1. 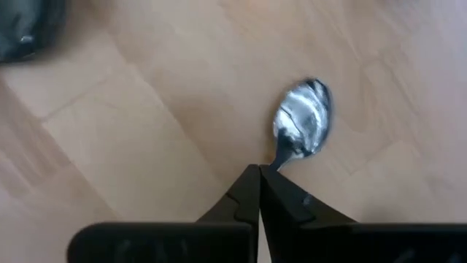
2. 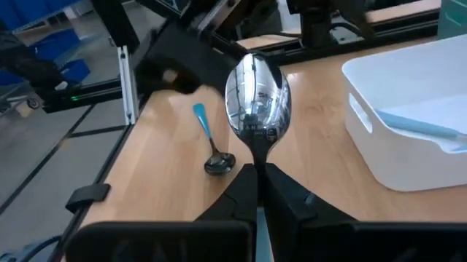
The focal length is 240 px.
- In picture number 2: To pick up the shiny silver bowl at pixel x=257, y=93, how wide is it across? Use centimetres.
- 2.8 cm.
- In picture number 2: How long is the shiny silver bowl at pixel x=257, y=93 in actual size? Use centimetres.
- 4.8 cm.
